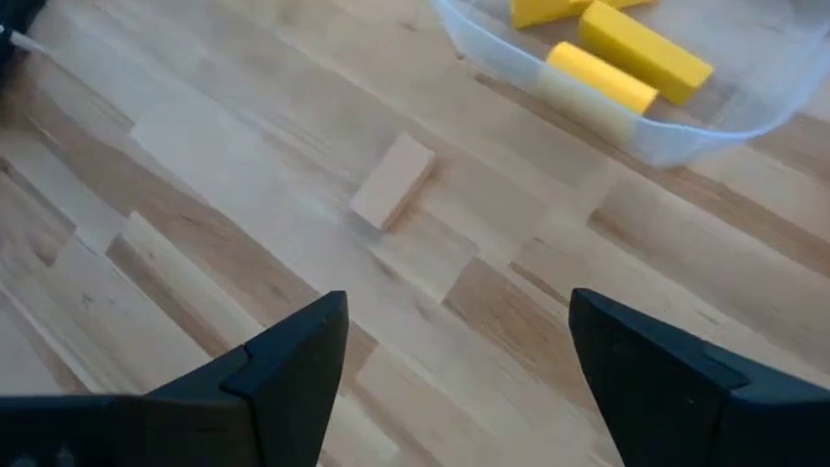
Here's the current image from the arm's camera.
Input: Give the depth of the plain wood block @ <393, 182> relative to the camera. I need it in m.
Output: 0.27 metres or so.
Input: Sanity check: how long is the plain wood block @ <393, 182> really? I need it in m.
Output: Estimated 0.06 metres.
Input: Teleop here, how wide is the plain wood block @ <393, 182> so I can set the jaws? I need it in m.
Output: It measures about 0.03 metres.
